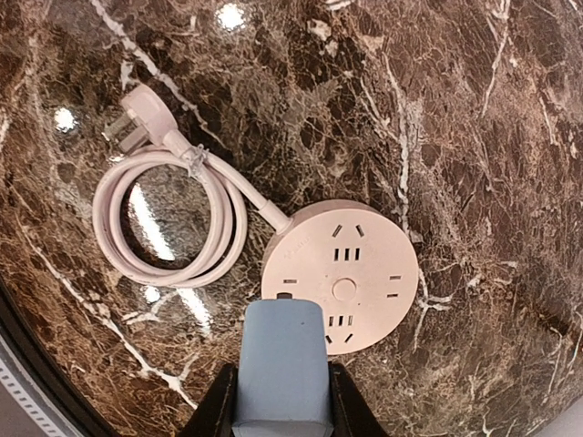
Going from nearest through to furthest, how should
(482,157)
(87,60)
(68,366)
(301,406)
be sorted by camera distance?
1. (301,406)
2. (87,60)
3. (482,157)
4. (68,366)

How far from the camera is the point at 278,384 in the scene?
0.075 m

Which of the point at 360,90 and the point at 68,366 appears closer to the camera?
the point at 360,90

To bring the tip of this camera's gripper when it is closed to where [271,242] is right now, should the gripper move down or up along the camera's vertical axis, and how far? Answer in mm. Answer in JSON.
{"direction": "up", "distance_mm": 37}

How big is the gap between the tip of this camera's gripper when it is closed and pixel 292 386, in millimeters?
21

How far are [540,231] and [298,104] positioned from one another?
241 millimetres

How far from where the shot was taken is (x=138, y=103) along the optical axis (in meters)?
0.148

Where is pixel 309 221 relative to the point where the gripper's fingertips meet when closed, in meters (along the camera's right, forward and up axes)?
(0.014, 0.080, 0.051)

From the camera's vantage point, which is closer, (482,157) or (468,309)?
(482,157)

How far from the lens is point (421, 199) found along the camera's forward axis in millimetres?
204

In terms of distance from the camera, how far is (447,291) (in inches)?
8.78

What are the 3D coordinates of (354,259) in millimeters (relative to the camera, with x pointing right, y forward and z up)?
(42, 181, -24)

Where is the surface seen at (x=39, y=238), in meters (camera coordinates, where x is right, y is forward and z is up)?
(-0.194, 0.197, -0.016)

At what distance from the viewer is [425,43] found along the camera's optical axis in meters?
0.178

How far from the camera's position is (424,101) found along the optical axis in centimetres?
18.8

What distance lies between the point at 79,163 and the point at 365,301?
8.49 inches

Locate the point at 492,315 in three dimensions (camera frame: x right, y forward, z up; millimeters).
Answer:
(192, 233, -88)

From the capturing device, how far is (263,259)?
202mm

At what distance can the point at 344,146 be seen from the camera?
193mm

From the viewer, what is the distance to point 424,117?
191 mm

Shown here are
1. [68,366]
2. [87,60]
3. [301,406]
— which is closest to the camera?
[301,406]

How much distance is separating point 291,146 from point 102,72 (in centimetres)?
14.1

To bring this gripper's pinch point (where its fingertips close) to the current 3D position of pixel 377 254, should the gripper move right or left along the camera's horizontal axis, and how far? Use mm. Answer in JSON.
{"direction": "right", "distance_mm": 56}

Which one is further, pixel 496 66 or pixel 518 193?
pixel 518 193

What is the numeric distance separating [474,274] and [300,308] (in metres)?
0.196

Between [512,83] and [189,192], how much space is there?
259mm

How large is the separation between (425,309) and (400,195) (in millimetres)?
97
